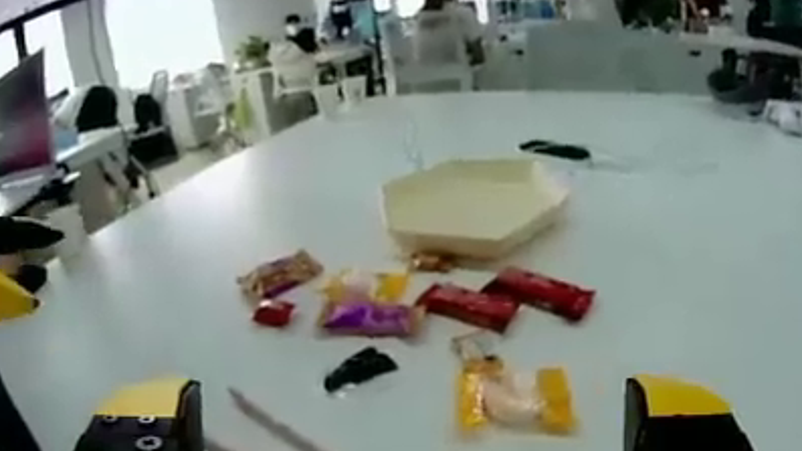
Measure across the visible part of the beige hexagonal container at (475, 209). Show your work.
Real size ≈ 20.0 cm
Edges: (384, 208), (560, 208)
Size in the image = 560 - 384 = 176 px
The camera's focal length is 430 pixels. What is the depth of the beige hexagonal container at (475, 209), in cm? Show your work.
Distance = focal length × real size / size in the image = 430 × 20.0 / 176 = 48.9 cm
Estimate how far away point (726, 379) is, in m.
0.213
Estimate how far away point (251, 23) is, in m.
5.358
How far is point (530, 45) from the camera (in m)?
1.158
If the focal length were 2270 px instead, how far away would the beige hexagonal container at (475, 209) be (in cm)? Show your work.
Distance = focal length × real size / size in the image = 2270 × 20.0 / 176 = 258.0 cm
